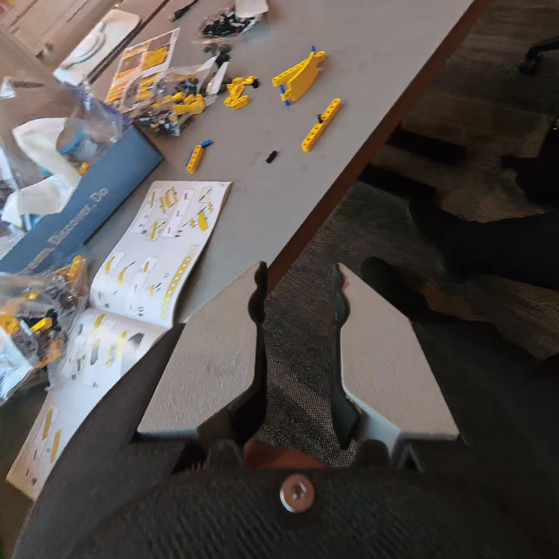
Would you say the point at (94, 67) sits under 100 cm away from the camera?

yes

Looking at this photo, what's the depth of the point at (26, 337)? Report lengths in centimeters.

31.1 cm

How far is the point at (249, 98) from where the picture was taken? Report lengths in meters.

0.404 m

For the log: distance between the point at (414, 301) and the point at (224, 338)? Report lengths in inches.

30.0 in

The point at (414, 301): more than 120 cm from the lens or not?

no

